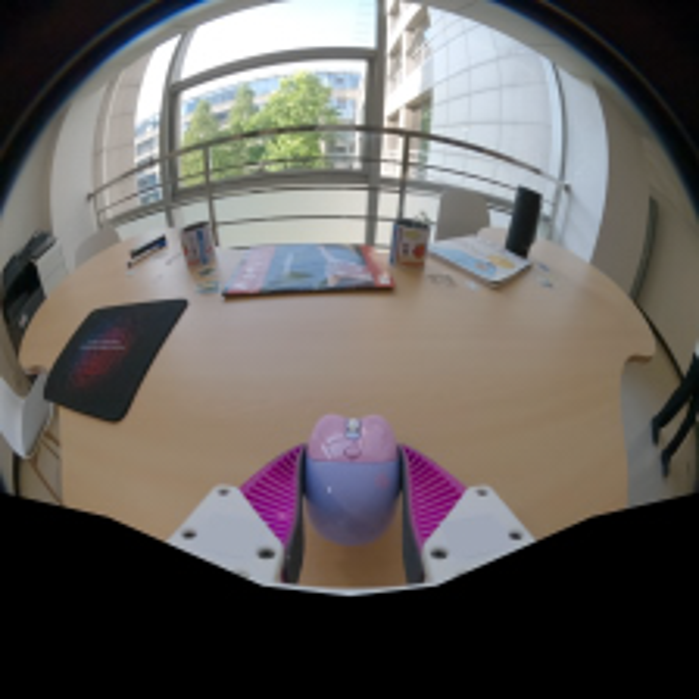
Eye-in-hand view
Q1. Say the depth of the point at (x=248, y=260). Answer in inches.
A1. ~19.6 inches

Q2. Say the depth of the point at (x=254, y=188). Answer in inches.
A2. ~60.5 inches

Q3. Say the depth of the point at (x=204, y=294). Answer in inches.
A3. ~16.2 inches

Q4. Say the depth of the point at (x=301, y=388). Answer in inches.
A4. ~10.8 inches

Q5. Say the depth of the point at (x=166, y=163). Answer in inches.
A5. ~49.4 inches

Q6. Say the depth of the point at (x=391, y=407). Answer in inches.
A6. ~10.3 inches

